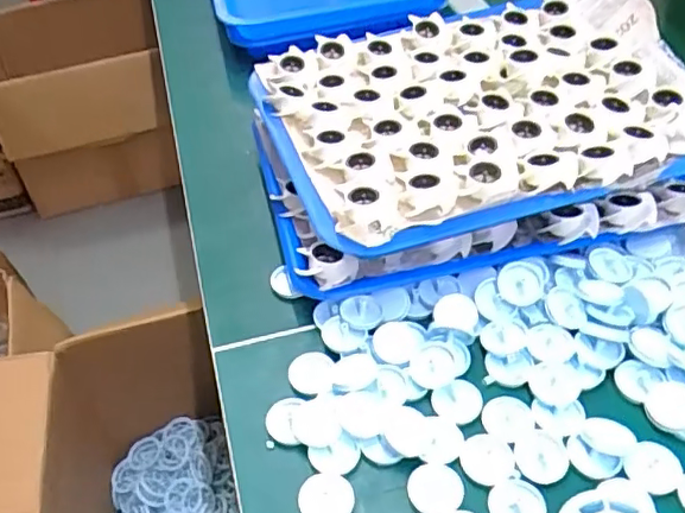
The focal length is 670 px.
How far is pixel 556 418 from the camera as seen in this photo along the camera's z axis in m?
0.42

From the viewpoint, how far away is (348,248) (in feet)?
1.47

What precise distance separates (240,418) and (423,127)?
0.853 ft

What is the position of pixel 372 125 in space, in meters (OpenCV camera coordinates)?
(0.022, -0.099, 0.513)

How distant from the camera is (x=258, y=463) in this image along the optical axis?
1.346ft

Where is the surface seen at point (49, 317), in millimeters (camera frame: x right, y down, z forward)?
(-465, 97, 1050)

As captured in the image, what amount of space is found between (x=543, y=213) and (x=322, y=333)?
183mm

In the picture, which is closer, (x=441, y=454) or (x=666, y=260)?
(x=441, y=454)

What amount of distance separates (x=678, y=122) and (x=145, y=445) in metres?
0.90

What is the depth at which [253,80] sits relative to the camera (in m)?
0.57

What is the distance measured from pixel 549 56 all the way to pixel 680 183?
14.5 centimetres

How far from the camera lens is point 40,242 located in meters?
1.68

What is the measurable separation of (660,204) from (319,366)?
0.914 ft

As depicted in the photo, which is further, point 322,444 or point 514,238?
point 514,238

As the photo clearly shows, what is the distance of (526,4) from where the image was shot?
0.62 metres

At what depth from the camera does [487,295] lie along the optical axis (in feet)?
1.55

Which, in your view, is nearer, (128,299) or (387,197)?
(387,197)

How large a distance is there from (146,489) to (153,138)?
2.432 feet

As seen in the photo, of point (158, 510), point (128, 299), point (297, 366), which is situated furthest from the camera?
point (128, 299)

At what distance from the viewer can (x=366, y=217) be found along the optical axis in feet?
1.49

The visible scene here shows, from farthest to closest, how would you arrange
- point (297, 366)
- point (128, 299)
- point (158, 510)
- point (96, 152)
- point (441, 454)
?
point (128, 299), point (96, 152), point (158, 510), point (297, 366), point (441, 454)

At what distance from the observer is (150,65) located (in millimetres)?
1403

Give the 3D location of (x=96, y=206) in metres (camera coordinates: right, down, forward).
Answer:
(-0.628, -0.128, 1.702)
